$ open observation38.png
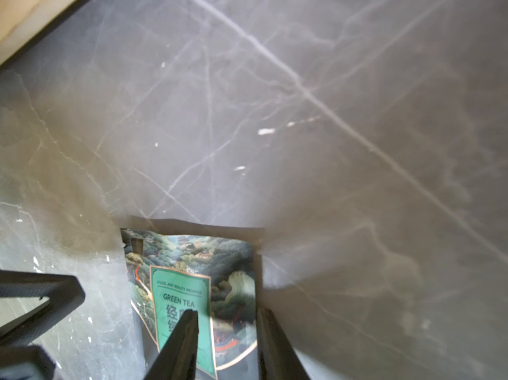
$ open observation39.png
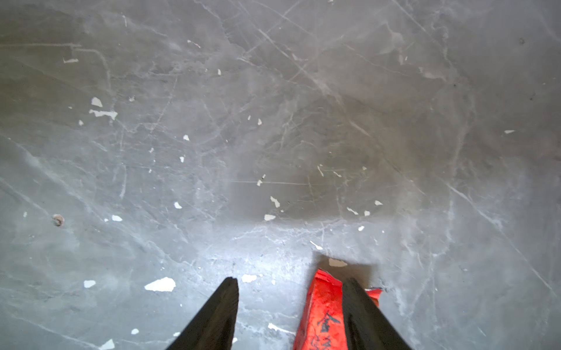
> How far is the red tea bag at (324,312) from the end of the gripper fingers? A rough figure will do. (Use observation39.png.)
About 8 centimeters from the red tea bag at (324,312).
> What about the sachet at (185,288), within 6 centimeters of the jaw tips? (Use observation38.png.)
yes
